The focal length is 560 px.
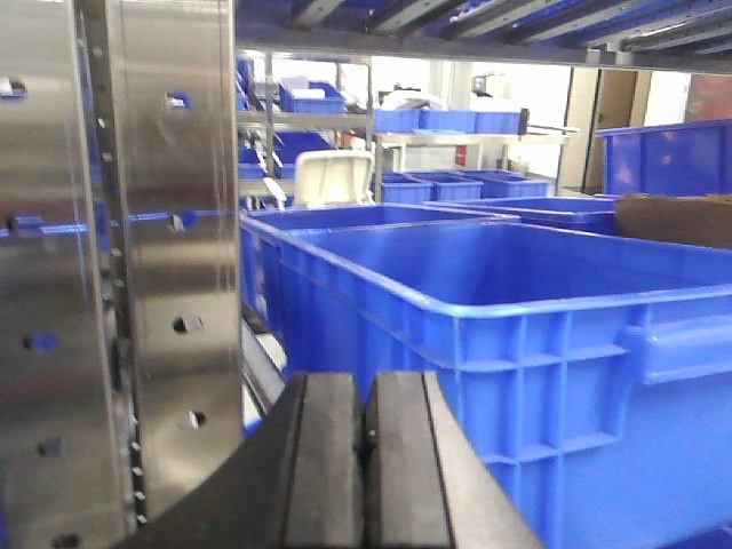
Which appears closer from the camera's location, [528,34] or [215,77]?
[215,77]

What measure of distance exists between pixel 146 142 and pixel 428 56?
90.7cm

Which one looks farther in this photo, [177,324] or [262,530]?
[177,324]

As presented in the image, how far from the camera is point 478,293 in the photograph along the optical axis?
2.470 feet

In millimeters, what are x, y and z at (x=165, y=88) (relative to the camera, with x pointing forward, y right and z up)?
(233, -76, 65)

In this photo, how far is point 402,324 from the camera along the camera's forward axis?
334 millimetres

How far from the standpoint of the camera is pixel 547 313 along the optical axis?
284mm

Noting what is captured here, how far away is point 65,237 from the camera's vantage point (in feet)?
0.73

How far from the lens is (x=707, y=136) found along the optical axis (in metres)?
1.13

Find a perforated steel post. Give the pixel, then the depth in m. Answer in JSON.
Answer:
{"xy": [127, 253], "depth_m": 0.241}

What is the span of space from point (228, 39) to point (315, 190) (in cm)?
242.5

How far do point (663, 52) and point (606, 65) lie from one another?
0.584 feet

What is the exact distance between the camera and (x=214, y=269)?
0.841 ft

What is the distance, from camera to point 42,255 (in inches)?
8.66

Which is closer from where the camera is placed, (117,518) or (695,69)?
(117,518)

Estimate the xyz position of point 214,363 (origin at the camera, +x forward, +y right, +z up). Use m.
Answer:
(0.265, -0.064, -0.053)

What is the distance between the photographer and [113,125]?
230mm

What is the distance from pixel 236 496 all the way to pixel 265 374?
62.1 cm
